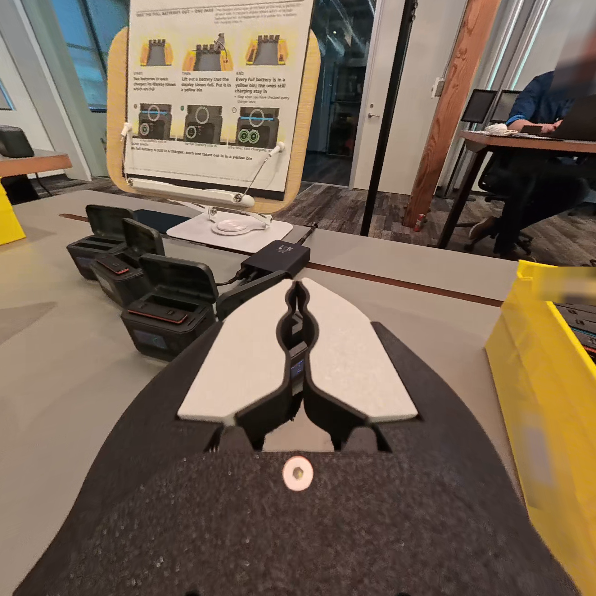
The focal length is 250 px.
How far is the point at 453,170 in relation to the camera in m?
3.515

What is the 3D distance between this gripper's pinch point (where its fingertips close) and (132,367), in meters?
0.205

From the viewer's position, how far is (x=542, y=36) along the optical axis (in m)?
2.724

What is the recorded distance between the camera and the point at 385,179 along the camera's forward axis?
3553 mm

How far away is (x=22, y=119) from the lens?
2959mm

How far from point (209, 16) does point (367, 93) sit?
361.0 centimetres

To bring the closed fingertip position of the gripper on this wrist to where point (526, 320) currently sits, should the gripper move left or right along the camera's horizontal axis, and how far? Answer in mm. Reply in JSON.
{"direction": "right", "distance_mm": 188}

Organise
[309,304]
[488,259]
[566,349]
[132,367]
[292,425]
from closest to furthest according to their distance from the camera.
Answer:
1. [309,304]
2. [566,349]
3. [292,425]
4. [132,367]
5. [488,259]

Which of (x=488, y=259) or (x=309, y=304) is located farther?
(x=488, y=259)

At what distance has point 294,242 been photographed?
0.495 metres

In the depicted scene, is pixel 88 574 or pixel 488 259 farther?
pixel 488 259

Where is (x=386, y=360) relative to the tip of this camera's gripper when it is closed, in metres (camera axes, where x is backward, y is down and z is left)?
(0.065, 0.028, -0.028)

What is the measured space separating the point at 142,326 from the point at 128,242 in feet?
0.568

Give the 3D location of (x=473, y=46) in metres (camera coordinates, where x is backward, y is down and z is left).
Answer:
(-1.729, -1.738, -1.212)

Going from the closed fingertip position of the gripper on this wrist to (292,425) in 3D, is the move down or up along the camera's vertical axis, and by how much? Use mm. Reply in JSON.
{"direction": "down", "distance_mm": 113}

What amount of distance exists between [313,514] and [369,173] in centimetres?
411.3

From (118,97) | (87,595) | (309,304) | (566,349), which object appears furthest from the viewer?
(118,97)

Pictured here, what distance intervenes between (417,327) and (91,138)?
4.808 meters

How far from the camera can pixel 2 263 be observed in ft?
1.269

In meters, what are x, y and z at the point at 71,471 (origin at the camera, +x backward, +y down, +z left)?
(-0.173, 0.120, 0.157)

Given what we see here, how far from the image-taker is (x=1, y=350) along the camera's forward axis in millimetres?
254

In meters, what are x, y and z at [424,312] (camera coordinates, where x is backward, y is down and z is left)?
(-0.332, 0.019, -0.168)

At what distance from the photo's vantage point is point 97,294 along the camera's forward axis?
335 mm

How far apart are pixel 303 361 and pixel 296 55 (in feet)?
1.236

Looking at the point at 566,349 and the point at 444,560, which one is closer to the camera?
the point at 444,560

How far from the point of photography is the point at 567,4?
2.574 meters

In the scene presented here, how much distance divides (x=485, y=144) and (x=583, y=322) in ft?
4.937
